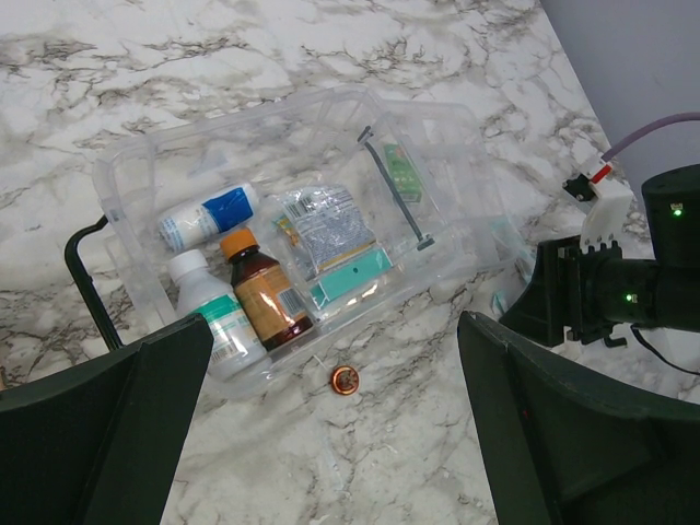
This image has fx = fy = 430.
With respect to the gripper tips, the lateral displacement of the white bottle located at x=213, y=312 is 9.5 cm to the left.
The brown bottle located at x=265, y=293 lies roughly 19.7 cm from the fingertips.
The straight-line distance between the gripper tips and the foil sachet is 22.9 cm.
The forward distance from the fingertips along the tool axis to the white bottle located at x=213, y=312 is 9.6 cm.
